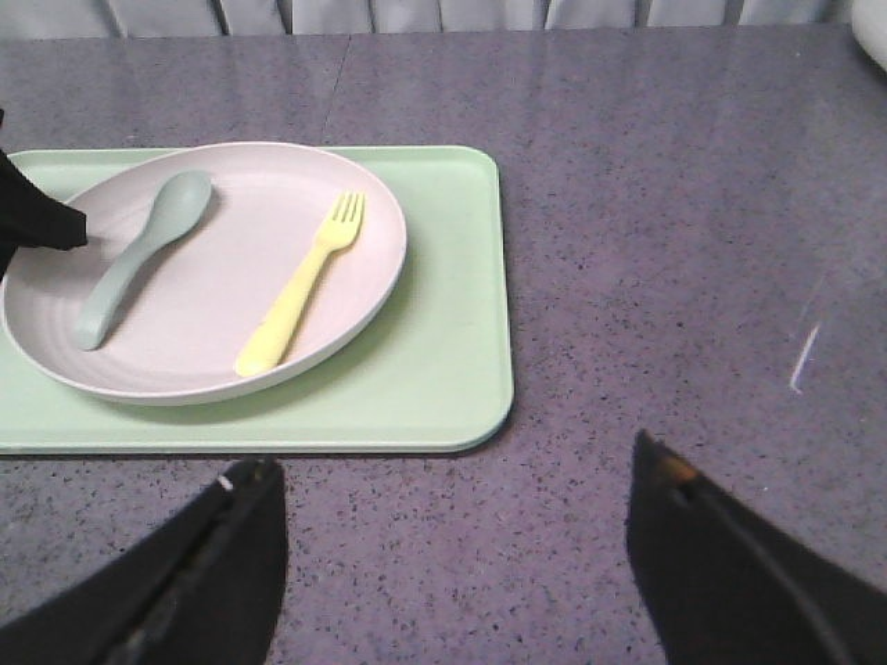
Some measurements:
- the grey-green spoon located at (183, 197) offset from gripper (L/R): left 0.173 metres
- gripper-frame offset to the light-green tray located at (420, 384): left 0.014 metres; down 0.086 metres; forward 0.220 metres
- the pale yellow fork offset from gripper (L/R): left 0.072 metres
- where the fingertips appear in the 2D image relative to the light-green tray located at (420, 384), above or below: below
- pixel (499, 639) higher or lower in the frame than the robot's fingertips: lower
